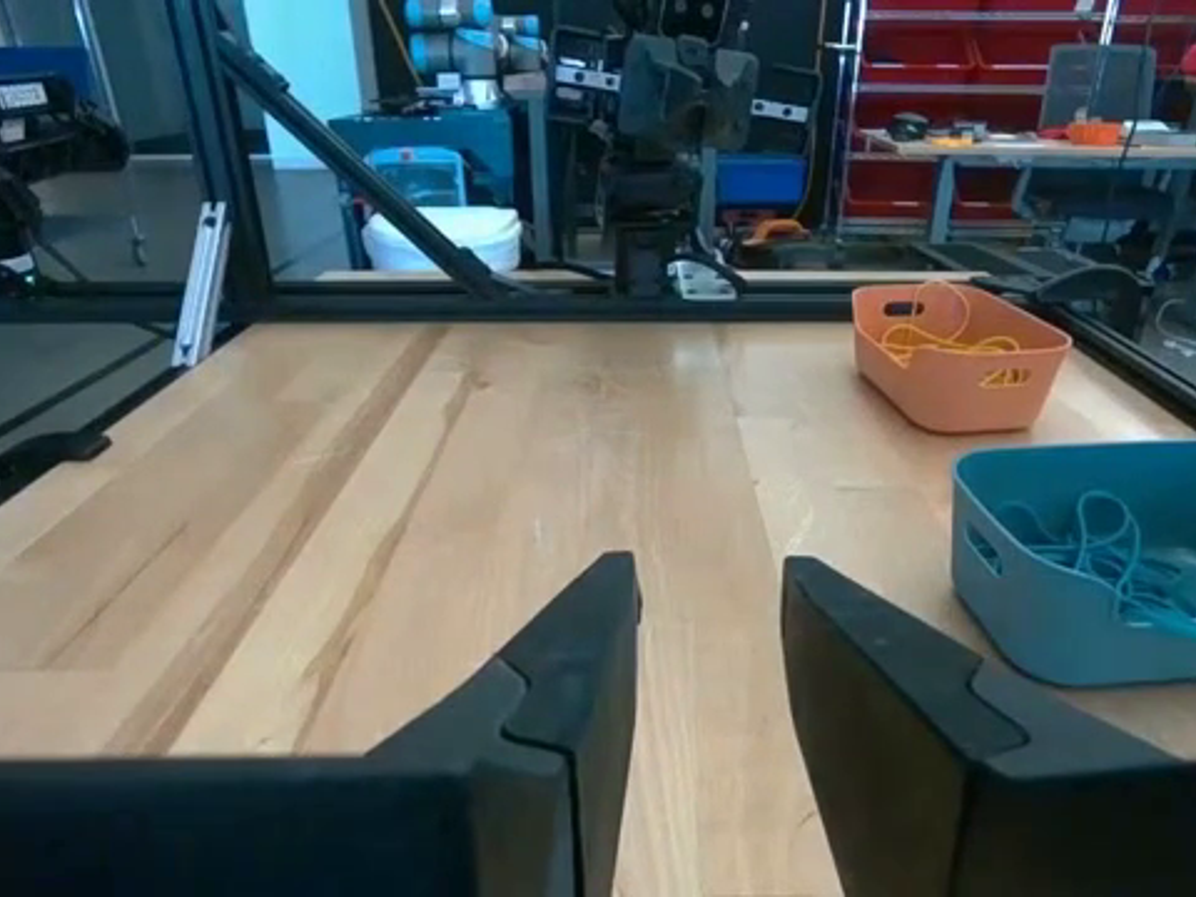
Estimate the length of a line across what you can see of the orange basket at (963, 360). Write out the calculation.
Actual size: about 13.7 cm
Opposite edges: (858, 357), (1062, 357)
Apparent size = 1062 - 858 = 204 px
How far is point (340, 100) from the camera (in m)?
3.474
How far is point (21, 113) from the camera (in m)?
0.683
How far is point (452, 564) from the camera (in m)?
0.391
